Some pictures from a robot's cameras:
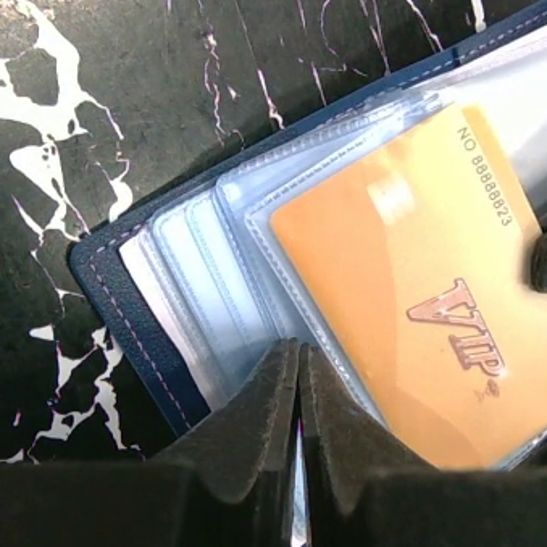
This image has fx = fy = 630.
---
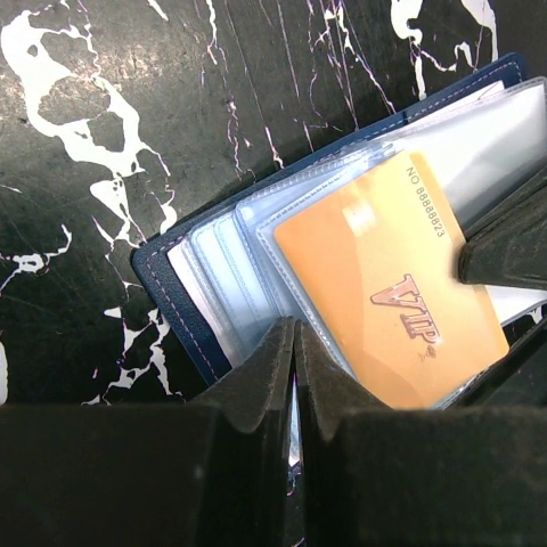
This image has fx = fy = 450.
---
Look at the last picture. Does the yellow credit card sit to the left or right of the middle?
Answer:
right
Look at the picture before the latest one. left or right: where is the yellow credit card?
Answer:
right
